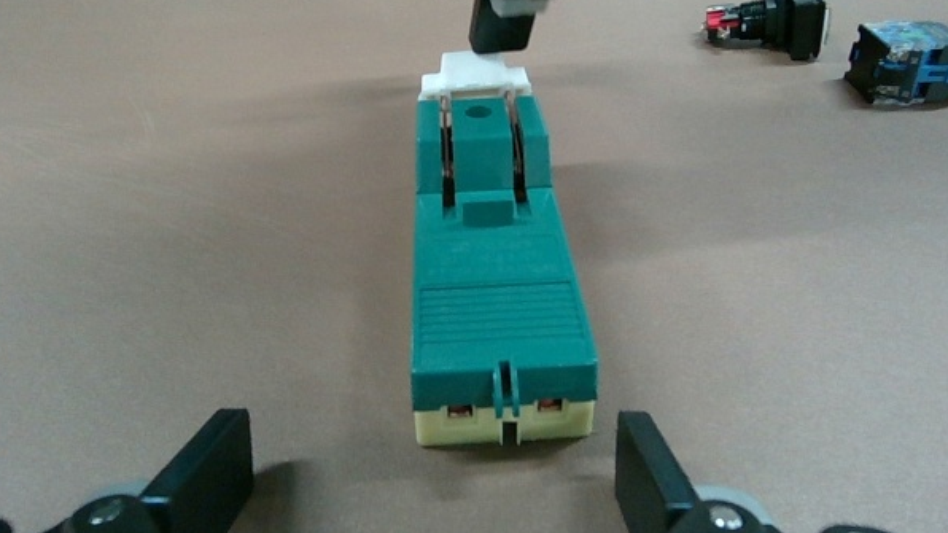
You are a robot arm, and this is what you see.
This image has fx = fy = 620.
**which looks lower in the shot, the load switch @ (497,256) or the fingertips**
The fingertips are lower in the shot.

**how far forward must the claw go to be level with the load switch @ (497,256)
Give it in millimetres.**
7 mm or so.

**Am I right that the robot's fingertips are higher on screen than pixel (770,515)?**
Yes.

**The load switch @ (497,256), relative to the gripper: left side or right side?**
The load switch @ (497,256)? right.

